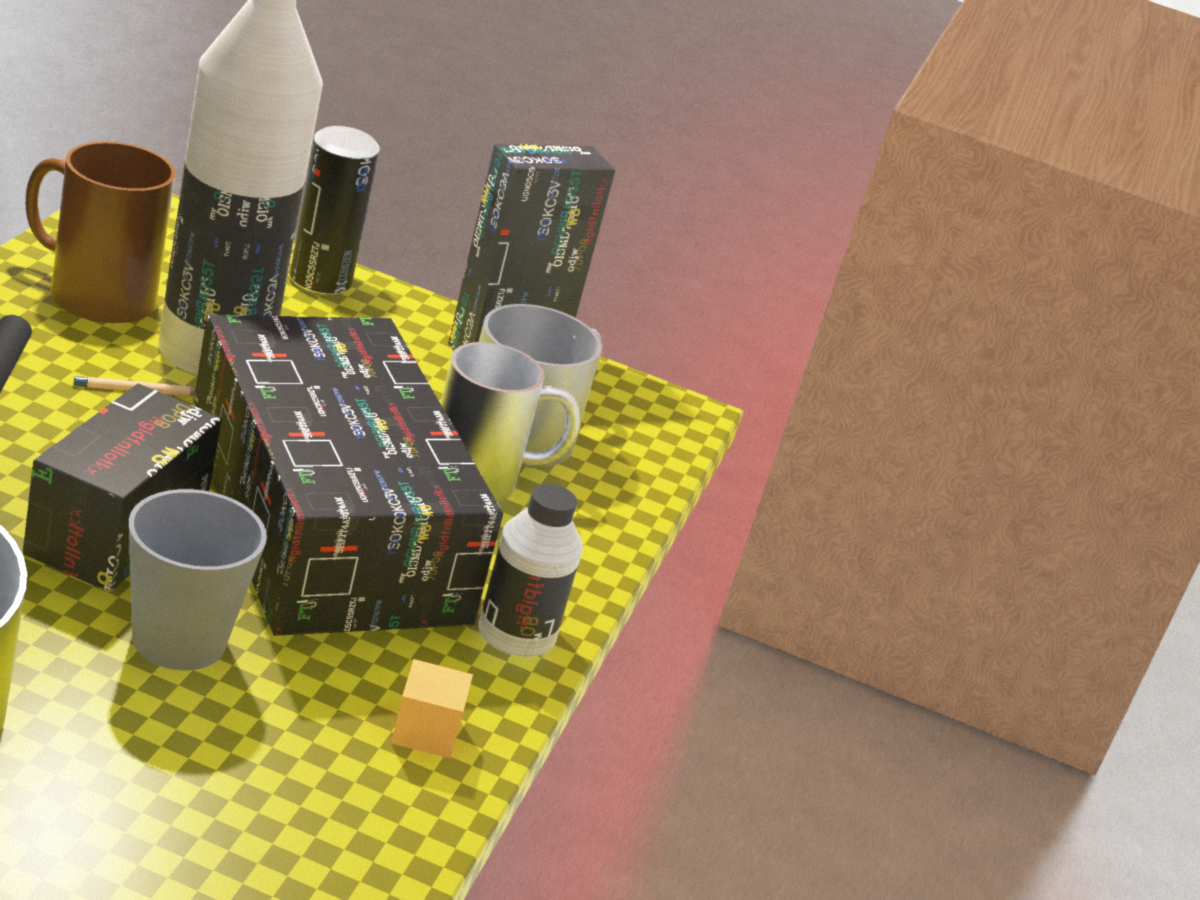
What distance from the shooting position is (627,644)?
8.818 feet

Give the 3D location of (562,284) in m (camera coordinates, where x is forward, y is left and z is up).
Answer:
(1.617, 0.030, 0.133)

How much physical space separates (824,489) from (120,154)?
129.0 cm

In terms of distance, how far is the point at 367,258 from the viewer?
344.8cm

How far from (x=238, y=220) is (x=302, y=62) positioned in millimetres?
124

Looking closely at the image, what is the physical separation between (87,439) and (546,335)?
408mm

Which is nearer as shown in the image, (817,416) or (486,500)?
(486,500)

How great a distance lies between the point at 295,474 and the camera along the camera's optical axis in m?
1.268

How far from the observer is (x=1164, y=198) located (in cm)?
233.4

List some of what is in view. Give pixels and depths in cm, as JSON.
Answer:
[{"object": "mug", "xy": [106, 229], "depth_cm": 150.7}]

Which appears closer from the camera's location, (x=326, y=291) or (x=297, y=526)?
(x=297, y=526)

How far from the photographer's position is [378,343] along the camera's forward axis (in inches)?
56.48

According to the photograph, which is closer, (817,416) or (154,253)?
(154,253)

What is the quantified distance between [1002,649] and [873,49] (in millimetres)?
2758

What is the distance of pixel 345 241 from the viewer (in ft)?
5.391

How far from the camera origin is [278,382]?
1.357 metres

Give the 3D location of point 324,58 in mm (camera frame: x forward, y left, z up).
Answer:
(4156, 571, 811)

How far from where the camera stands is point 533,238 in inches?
62.06
